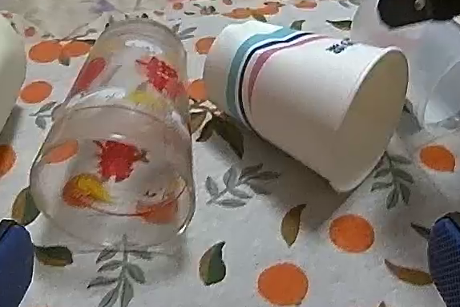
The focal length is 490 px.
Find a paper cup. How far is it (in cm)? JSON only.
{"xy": [328, 99], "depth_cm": 19.9}
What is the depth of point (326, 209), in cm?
22.3
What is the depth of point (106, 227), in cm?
20.6
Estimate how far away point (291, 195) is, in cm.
23.0
